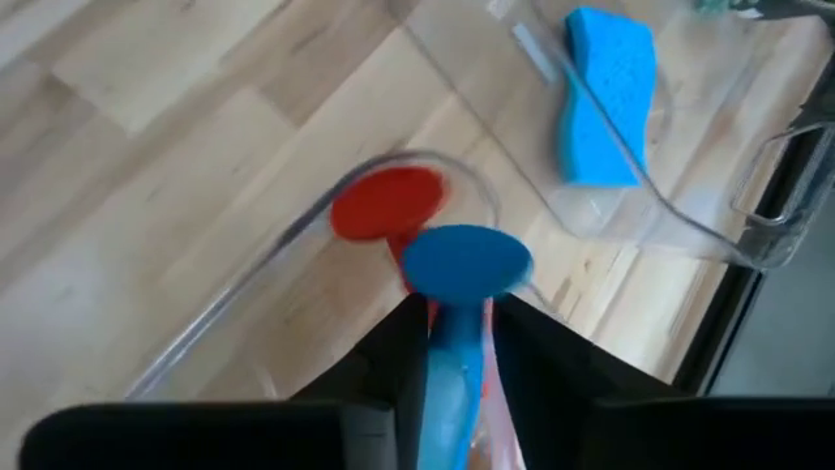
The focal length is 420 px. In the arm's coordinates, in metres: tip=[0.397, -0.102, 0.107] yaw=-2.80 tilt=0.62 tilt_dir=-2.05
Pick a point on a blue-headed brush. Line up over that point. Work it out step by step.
Blue-headed brush: at (459, 266)
Where the gripper would land: (341, 282)
Offset right in the picture ≈ -0.010 m (measured in the arm's xy plane; from this camera angle, the point appears right of the landing spot)
Offset up in the picture ≈ 0.012 m
Picture right, in the arm's axes = (cos(yaw), sin(yaw)) = (cos(-2.80), sin(-2.80)) = (-0.942, -0.335)
Picture up, in the arm's axes = (-sin(yaw), cos(yaw)) = (0.335, -0.942)
Move = offset right · picture right + offset up · picture up = -0.010 · (-0.942, -0.335) + 0.012 · (0.335, -0.942) = (0.013, -0.008) m
Goal = tip + move = (0.397, -0.102) + (0.013, -0.008) = (0.410, -0.110) m
Distance to move = √(0.013² + (-0.008)²) = 0.015 m
Already lined up (within 0.02 m)? 0.015 < 0.02, so yes
